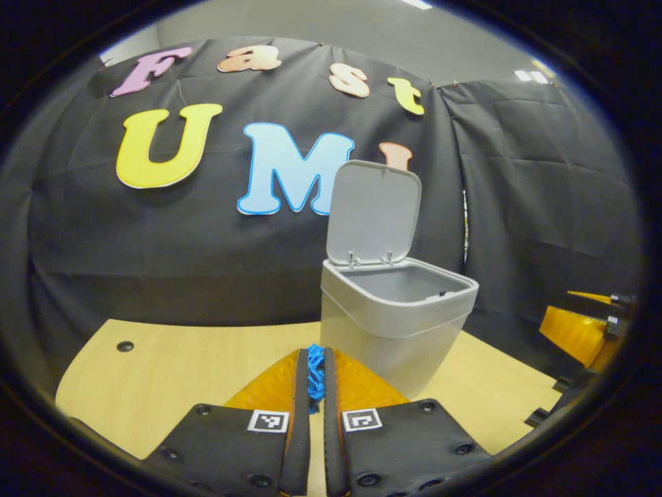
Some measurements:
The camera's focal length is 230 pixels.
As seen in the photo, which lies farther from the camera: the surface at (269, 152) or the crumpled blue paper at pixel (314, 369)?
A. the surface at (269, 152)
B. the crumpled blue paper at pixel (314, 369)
A
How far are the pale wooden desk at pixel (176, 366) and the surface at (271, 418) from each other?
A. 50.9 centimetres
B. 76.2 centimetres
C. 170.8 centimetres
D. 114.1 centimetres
A
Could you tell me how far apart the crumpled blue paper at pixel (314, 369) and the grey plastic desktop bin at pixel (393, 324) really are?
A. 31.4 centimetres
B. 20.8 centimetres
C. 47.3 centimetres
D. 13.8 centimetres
D
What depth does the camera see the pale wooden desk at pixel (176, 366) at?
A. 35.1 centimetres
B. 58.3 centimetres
A
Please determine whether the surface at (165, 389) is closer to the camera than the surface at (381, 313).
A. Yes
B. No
B
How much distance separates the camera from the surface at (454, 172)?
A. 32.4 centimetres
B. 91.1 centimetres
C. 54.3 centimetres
B
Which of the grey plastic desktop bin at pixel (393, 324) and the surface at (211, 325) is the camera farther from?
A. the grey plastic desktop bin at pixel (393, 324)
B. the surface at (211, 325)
B
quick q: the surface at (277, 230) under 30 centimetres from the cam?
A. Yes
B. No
B
